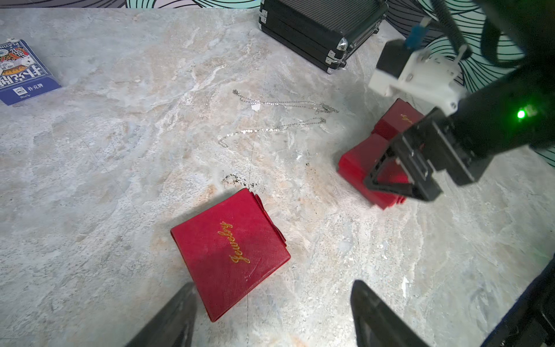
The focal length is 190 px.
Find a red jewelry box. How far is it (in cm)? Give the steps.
Location: (230, 241)
Endpoints: (209, 209), (252, 288)
Span in pixels = √((252 - 209)² + (288 - 209)²) = 90 px
True span ≈ 8.2 cm
Depth = focal length × true span / span in pixels = 190 × 8.2 / 90 = 17.3 cm
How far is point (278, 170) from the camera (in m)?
0.278
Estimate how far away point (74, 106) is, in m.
0.266
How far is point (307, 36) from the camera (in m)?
0.393
